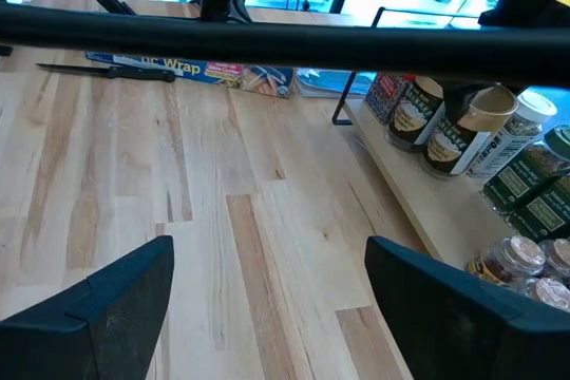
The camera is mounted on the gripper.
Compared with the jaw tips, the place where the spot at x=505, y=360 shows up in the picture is lower.
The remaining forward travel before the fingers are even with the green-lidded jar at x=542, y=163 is 256 millimetres.
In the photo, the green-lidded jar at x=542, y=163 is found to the right of the gripper.
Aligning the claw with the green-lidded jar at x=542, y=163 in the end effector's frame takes 314 millimetres right and 42 millimetres down.
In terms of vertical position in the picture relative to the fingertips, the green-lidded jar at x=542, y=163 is further up.
